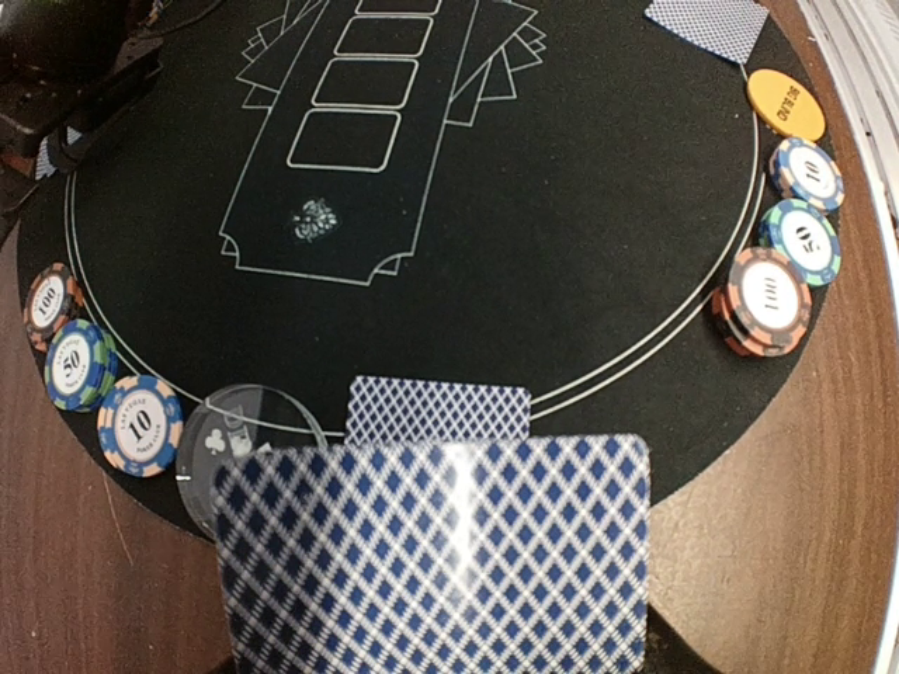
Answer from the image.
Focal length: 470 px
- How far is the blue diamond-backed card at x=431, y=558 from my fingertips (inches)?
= 1.8
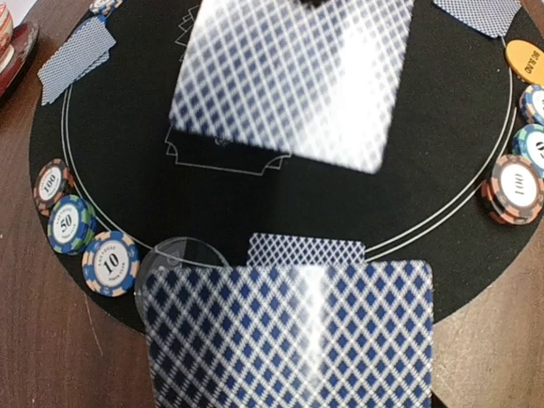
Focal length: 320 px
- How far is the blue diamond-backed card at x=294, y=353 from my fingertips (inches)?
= 1.7
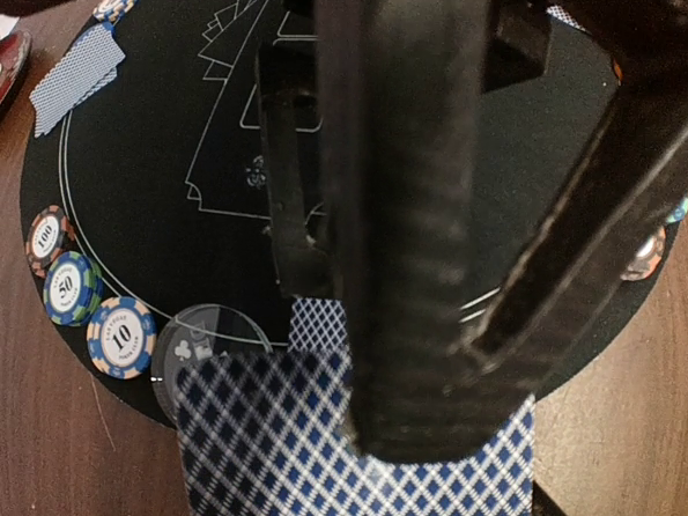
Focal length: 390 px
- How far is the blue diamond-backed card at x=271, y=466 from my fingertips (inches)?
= 1.8
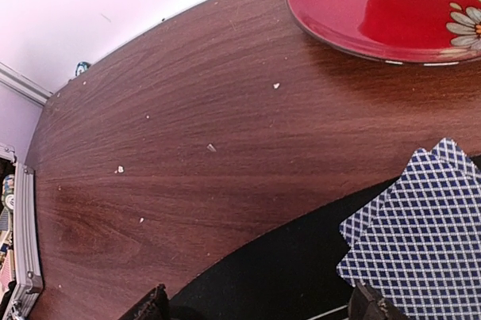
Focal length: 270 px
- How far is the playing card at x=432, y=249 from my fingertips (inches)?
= 2.7
